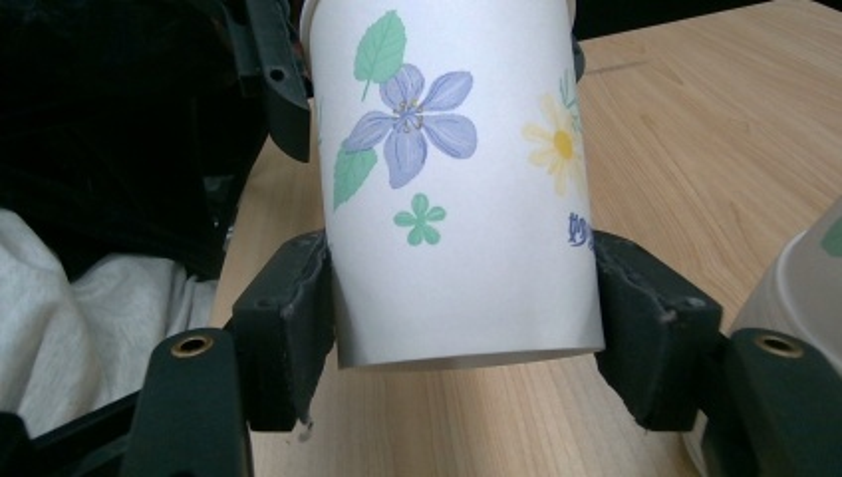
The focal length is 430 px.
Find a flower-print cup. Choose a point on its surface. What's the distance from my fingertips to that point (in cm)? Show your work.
Where the fingertips would meet: at (454, 263), depth: about 11.2 cm
Flower-print cup: at (453, 183), depth: about 7.3 cm
Forward = object depth - fingertip depth = 7.3 - 11.2 = -3.9 cm
Right of the fingertips: about -0.3 cm
Down from the fingertips: about -1.6 cm
Straight-line distance = sqrt(forward^2 + right^2 + down^2) = sqrt((-3.9)^2 + (-0.3)^2 + (-1.6)^2) = 4.2 cm
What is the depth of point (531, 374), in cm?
22.1
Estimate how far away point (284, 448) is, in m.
0.216
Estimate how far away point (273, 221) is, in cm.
34.1
